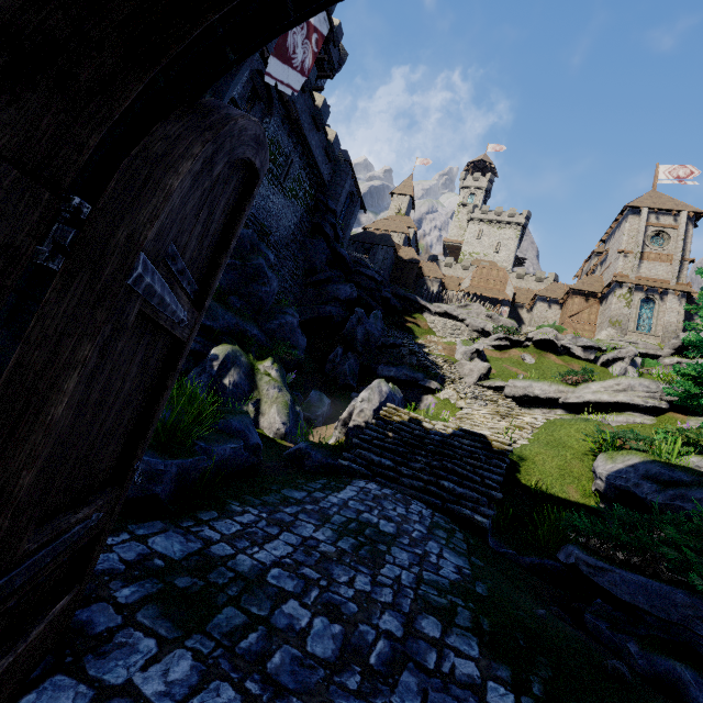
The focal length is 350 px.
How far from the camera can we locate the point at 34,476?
1140 millimetres

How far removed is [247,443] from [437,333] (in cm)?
3121

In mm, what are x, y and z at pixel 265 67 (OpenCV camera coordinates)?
(-5083, -16737, 20719)

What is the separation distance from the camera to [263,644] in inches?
105

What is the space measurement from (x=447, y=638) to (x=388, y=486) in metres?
4.82

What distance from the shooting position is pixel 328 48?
35156mm

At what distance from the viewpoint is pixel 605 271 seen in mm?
40156

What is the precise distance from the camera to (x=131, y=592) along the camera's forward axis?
2668mm

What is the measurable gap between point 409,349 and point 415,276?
25.0m

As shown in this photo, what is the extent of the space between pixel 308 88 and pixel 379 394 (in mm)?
23015

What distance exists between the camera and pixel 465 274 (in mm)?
61969

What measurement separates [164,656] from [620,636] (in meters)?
5.40

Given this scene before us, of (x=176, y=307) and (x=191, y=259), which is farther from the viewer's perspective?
(x=191, y=259)

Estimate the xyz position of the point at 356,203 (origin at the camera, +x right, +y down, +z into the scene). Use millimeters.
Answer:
(525, -15683, 37312)

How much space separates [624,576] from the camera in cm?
467

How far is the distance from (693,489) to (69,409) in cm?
963

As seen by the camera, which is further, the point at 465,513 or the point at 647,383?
the point at 647,383

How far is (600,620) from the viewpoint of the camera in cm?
493

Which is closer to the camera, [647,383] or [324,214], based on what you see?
[647,383]

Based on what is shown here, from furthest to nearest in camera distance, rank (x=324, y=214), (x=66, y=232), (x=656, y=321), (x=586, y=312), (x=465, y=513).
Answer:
(x=586, y=312), (x=656, y=321), (x=324, y=214), (x=465, y=513), (x=66, y=232)

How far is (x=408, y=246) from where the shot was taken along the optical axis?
1916 inches

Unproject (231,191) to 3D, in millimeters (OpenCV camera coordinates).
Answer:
(-813, -1080, 2375)

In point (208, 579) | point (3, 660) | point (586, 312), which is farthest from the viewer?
point (586, 312)
